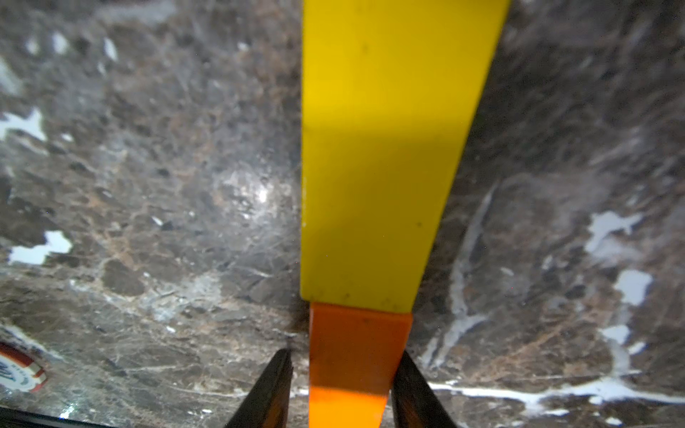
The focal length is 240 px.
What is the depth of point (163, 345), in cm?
10.6
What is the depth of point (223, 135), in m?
0.06
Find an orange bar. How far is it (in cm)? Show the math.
Pixel: (358, 339)
Opposite edges: (309, 365), (397, 367)
Size in the image = √((397 - 309)² + (367 - 365)²) = 88 px
Real size ≈ 2.8 cm
Distance from the camera = focal length · real size / size in the image = 240 · 2.8 / 88 = 7.6 cm
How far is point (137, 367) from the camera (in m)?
0.12
